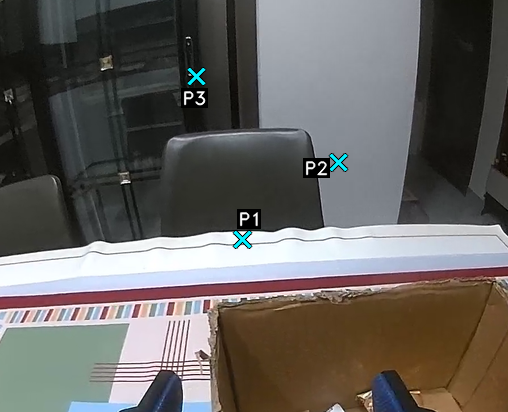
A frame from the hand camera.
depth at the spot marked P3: 4.1 feet
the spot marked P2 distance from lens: 4.3 feet
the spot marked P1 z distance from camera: 1.9 feet
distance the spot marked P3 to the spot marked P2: 2.1 feet
